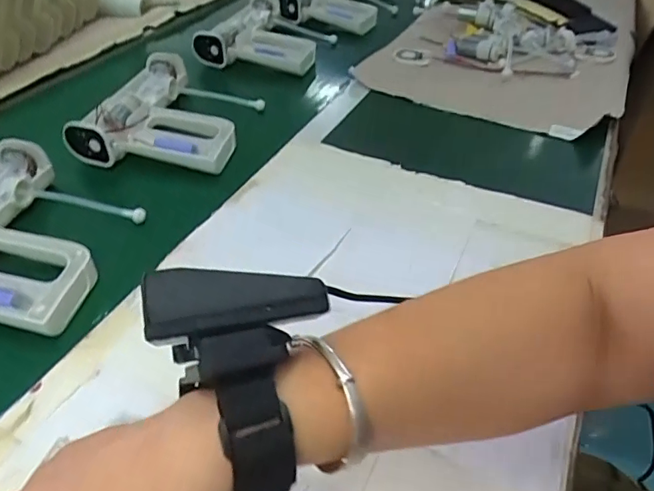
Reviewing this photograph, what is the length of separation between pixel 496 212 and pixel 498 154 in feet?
0.595

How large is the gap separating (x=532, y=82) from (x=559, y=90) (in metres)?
0.045

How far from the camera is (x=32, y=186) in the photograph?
507 mm

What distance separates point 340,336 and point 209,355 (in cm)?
7.4

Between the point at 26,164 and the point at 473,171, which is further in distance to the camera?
the point at 473,171

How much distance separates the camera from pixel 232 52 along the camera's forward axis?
2.469 ft

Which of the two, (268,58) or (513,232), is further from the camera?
(268,58)

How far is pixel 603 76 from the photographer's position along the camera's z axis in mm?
764

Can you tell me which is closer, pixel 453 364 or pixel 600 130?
pixel 453 364

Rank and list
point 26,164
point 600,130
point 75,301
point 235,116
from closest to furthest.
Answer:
point 75,301, point 26,164, point 600,130, point 235,116

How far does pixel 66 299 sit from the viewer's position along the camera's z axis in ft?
1.292

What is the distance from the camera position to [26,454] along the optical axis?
12.18 inches

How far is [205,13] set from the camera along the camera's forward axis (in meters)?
0.930

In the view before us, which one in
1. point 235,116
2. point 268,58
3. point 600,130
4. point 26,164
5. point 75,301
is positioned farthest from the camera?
point 268,58

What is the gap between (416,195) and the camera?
52.4 centimetres

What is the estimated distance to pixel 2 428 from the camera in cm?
32.5

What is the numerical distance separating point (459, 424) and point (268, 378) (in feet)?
0.333

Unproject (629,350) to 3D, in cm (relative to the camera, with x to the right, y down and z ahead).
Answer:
(13.4, 4.7, 22.2)

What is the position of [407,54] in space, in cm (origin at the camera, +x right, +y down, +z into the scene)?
(12.0, -28.6, 75.2)

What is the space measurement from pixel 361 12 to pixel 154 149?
500mm

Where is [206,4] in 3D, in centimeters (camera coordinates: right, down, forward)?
(-22.0, -43.7, 91.1)

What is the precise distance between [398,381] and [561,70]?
0.669 m

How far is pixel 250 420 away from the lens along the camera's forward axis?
0.183 m
